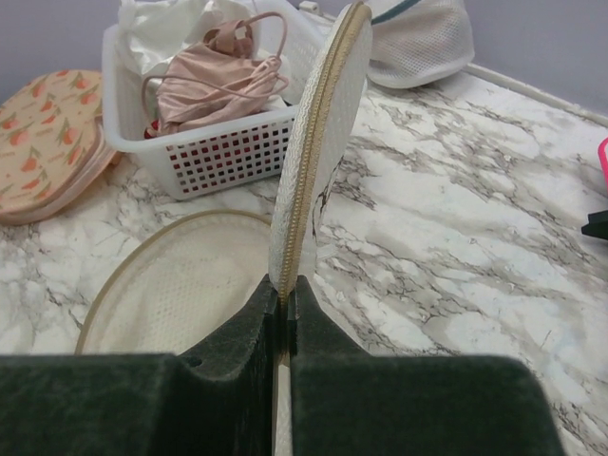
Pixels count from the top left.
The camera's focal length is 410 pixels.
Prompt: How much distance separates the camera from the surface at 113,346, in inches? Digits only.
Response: 10.0

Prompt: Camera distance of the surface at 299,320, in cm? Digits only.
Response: 9.7

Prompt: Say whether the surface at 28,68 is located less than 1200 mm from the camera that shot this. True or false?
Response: true

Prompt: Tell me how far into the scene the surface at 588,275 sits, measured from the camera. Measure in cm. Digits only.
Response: 36.5

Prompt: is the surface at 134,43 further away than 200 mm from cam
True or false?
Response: true

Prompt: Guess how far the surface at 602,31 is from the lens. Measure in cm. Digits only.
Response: 51.2

